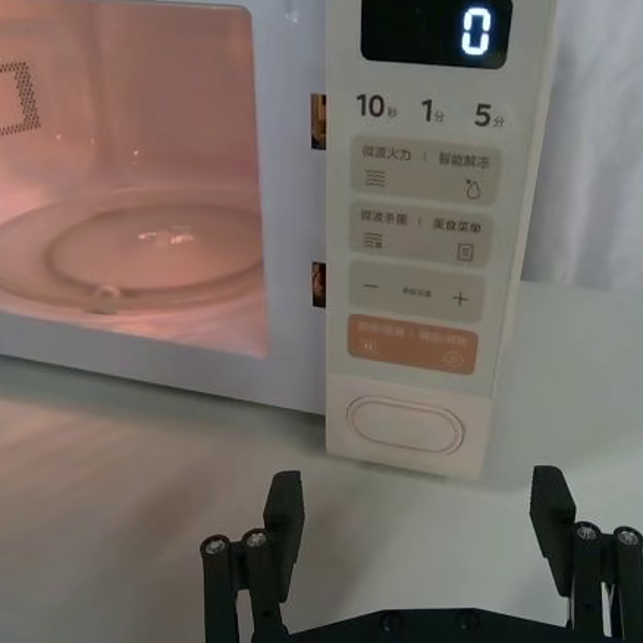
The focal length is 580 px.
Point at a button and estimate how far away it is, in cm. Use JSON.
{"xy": [398, 423], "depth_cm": 28.1}
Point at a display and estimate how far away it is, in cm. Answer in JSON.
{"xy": [430, 27], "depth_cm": 20.1}
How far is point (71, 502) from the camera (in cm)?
27.8
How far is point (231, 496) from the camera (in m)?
0.288
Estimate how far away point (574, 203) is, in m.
0.584
